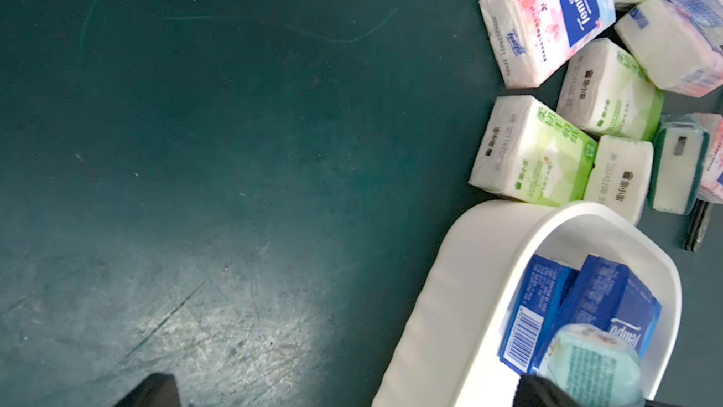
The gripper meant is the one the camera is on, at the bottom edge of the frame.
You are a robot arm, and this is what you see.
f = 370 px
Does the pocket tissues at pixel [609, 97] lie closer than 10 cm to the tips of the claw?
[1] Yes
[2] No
[2]
